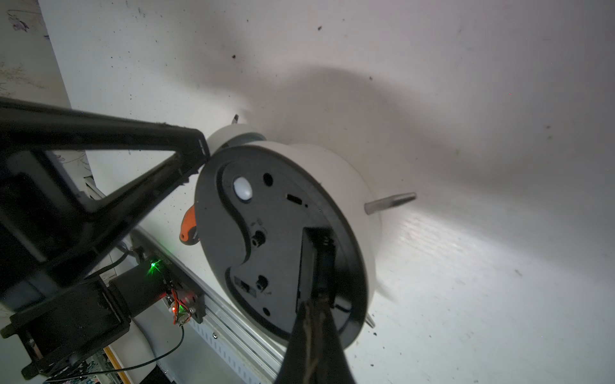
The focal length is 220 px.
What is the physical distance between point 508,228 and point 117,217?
0.179 meters

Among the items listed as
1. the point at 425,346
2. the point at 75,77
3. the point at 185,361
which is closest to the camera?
the point at 425,346

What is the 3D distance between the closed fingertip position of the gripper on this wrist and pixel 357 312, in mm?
21

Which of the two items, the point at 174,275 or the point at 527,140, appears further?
the point at 174,275

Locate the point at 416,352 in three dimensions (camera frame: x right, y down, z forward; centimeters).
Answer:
(7.5, 10.5, 15.0)

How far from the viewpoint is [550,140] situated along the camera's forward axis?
8.6cm

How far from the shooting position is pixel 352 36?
0.364 ft

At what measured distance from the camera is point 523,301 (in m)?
0.108

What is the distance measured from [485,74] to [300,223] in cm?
9.9

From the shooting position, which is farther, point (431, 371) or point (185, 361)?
point (185, 361)

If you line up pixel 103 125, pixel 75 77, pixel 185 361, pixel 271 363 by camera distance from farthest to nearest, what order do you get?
pixel 185 361, pixel 75 77, pixel 271 363, pixel 103 125

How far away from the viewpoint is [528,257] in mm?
101

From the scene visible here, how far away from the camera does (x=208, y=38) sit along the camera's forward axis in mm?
163

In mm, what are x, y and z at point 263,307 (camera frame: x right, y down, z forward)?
(-29, 67, 133)

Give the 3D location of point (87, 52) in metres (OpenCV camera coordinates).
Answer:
(-0.286, -0.166, 0.277)

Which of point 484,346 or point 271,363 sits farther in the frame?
point 271,363

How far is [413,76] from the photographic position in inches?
4.05

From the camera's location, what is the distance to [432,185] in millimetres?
113

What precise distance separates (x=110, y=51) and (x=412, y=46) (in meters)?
0.324

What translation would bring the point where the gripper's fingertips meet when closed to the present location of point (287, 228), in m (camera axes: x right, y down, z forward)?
(-0.011, -0.033, 0.010)

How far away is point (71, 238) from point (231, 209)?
6.2 cm

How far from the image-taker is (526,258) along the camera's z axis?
10.2 centimetres

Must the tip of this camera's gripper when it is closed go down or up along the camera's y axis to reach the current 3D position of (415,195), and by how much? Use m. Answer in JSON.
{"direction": "up", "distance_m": 0.048}

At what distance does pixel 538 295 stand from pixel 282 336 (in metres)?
0.135

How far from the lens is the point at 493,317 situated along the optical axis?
0.117 meters

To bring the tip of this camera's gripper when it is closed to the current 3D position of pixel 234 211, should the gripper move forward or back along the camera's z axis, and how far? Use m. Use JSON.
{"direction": "forward", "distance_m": 0.026}

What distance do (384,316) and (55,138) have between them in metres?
0.193
